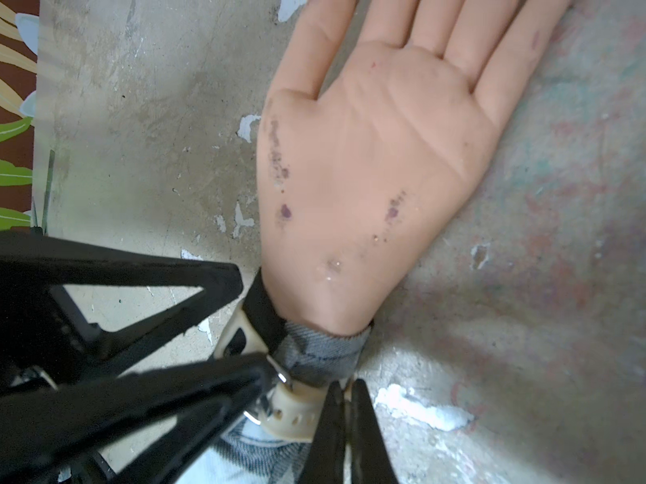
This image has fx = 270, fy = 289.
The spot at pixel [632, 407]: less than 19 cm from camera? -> yep
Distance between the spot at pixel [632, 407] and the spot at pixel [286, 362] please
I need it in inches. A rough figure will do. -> 4 in
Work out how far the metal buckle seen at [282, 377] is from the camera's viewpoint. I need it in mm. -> 95 mm
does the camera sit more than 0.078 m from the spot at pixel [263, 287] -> yep
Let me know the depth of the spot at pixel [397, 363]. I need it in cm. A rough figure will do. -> 12 cm
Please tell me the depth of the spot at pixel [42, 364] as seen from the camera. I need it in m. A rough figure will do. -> 0.11 m
